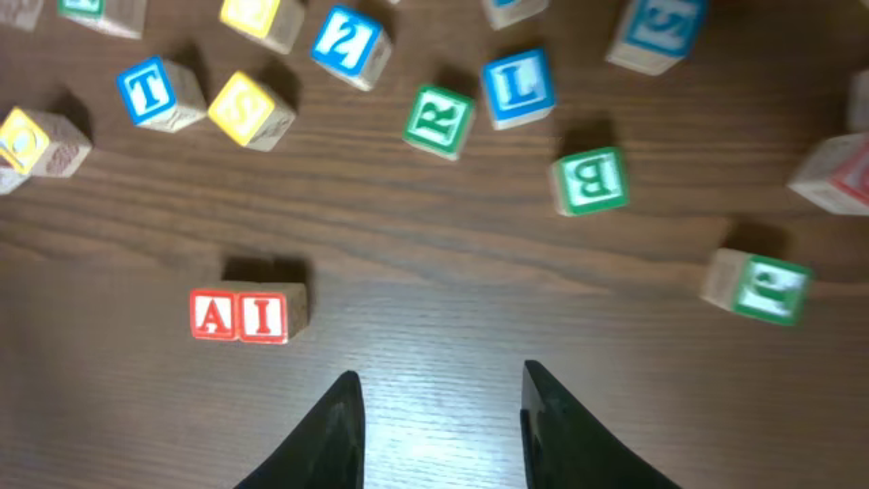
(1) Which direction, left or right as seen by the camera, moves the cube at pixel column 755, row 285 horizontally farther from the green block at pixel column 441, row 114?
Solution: right
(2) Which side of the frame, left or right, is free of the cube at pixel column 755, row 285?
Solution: left
